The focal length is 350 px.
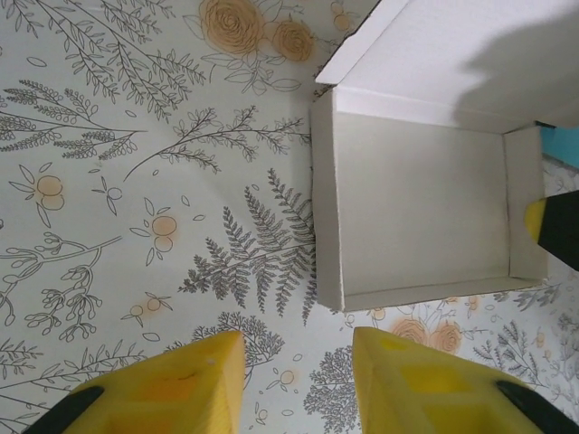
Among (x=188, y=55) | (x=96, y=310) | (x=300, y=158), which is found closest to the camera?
(x=96, y=310)

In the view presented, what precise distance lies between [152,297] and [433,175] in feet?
0.71

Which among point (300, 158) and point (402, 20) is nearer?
point (402, 20)

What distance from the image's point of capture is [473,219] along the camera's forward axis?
290mm

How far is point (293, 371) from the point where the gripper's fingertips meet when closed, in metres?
0.15

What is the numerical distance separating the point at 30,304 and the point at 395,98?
23.8 centimetres

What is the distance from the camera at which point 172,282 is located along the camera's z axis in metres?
0.20

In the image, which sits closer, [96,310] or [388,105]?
[96,310]

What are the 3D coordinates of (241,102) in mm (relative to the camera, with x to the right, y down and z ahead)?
(-32, -70, 215)

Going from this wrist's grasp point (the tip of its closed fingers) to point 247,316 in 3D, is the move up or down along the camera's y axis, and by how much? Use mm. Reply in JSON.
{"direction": "down", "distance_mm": 25}

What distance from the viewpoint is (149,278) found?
7.56 inches

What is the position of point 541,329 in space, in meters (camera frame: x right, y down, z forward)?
(0.235, 0.106, 0.330)

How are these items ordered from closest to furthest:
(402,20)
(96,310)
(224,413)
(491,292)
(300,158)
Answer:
1. (224,413)
2. (402,20)
3. (96,310)
4. (300,158)
5. (491,292)

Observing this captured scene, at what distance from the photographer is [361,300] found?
23.4cm

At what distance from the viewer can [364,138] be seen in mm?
248

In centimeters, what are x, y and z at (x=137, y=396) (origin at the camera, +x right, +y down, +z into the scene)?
(-2.9, 3.3, 6.4)

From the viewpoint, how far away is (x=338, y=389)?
9.40 inches

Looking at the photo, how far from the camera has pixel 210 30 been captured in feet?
0.68

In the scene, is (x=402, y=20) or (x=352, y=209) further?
(x=352, y=209)

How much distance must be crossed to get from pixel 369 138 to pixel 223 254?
0.13 m

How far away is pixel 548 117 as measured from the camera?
0.28 metres

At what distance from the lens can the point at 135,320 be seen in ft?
0.62

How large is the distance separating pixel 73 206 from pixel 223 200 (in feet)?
0.25

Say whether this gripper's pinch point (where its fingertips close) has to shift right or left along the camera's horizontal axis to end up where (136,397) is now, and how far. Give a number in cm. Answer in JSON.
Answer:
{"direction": "left", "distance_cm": 3.0}

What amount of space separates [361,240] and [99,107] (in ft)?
0.59

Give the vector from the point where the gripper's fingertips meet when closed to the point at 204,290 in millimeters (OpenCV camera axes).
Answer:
(-53, 8, 110)

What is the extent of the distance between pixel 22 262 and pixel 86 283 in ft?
0.10
